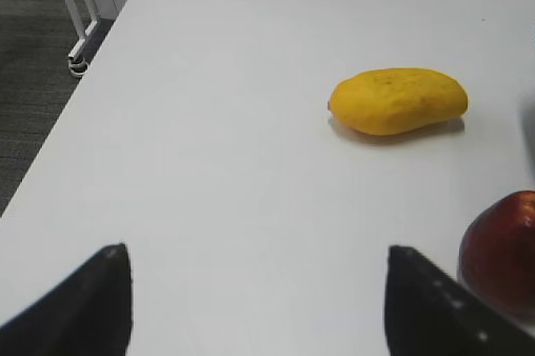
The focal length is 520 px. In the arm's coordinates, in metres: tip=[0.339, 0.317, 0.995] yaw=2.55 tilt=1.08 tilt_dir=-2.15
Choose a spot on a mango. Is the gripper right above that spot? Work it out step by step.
Mango: pixel (399, 101)
Spot straight below the gripper: below the image
Offset right in the image ≈ 0.121 m
Offset up in the image ≈ 0.267 m
Image right, in the arm's axes = (cos(yaw), sin(yaw)) = (cos(2.55), sin(2.55)) = (-0.830, 0.558)
Image up, in the arm's axes = (-sin(yaw), cos(yaw)) = (-0.558, -0.830)
Move = offset right · image right + offset up · image up = 0.121 · (-0.830, 0.558) + 0.267 · (-0.558, -0.830) = (-0.249, -0.154) m
Target = tip + move = (0.339, 0.317) + (-0.249, -0.154) = (0.090, 0.163) m
Distance to move = √((-0.249)² + (-0.154)²) = 0.293 m
Lined up (within 0.02 m)? 0.293 ≥ 0.02, so no
